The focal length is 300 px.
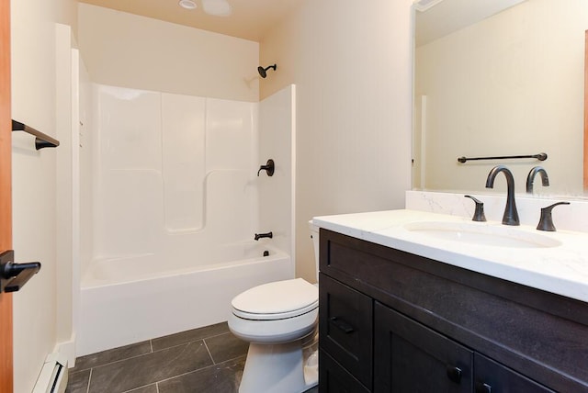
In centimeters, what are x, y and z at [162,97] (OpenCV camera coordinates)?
(-117, -88, 266)

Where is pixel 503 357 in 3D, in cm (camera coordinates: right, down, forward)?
(40, 31, 58)

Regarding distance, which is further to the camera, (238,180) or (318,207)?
(238,180)

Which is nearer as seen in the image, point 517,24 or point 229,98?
point 517,24

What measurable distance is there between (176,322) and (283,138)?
63.9 inches

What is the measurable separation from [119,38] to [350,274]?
8.90 feet

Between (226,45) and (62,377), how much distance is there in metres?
2.81

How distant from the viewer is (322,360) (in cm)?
116

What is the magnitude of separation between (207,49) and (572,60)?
2.72 meters

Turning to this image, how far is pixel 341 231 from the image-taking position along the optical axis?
40.6 inches

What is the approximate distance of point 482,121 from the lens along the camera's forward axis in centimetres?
119

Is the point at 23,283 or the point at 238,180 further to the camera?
the point at 238,180

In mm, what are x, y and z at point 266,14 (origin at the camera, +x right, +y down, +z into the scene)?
(-225, -1517, 2488)

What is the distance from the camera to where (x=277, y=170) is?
2684 mm

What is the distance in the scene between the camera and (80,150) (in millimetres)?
2006

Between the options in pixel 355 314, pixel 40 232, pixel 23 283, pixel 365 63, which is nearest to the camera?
pixel 23 283

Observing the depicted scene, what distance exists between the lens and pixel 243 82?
303 cm

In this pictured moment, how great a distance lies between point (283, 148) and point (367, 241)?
1759 millimetres

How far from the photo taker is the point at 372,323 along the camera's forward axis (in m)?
0.89

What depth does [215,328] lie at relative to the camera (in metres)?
2.14

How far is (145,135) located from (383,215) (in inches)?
88.1

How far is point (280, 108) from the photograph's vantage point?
259 cm

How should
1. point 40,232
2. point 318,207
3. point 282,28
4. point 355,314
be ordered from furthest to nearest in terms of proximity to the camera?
point 282,28 → point 318,207 → point 40,232 → point 355,314
